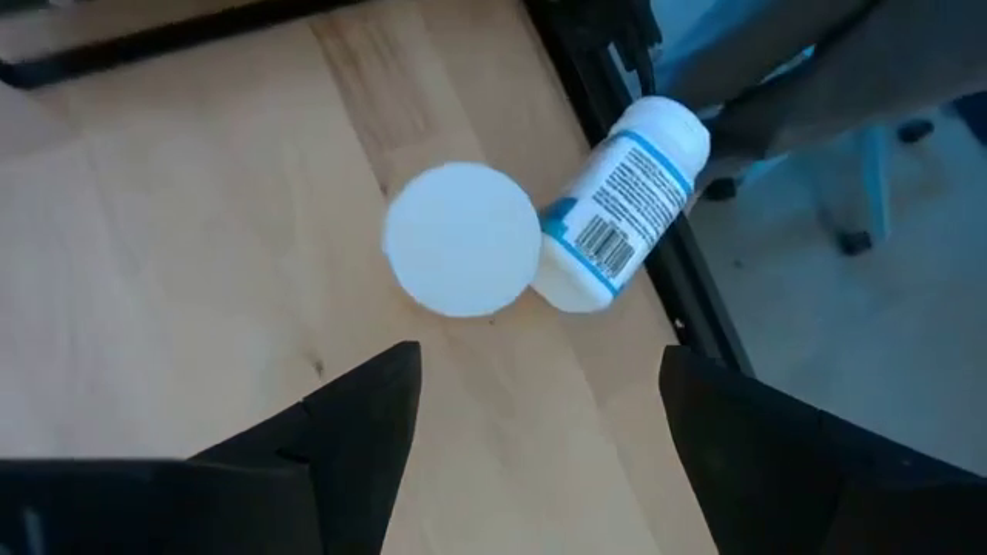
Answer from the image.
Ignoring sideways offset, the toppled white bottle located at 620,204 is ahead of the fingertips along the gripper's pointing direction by 9 cm.
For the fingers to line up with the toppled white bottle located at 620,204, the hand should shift 4 cm to the right.
